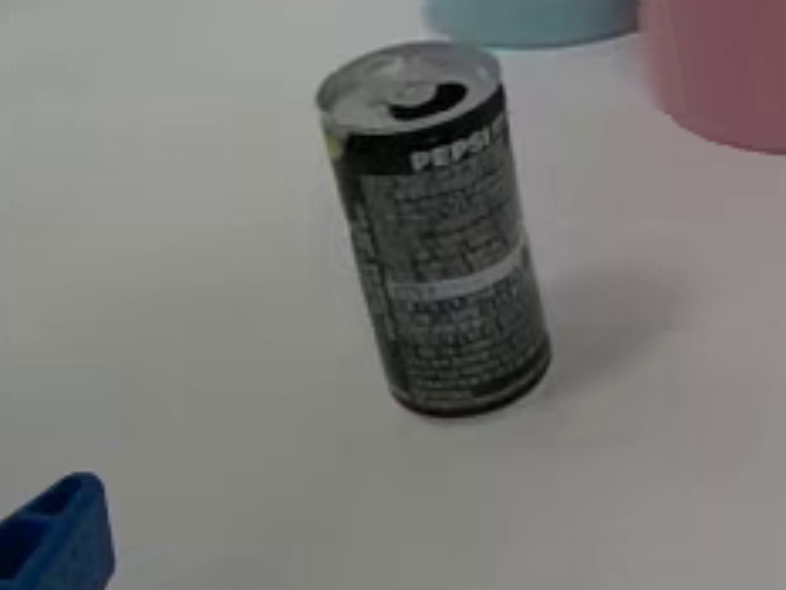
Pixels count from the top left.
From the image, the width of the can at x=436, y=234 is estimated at 4.9 cm.
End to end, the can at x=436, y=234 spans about 11.3 cm.
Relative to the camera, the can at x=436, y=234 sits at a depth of 36.6 cm.
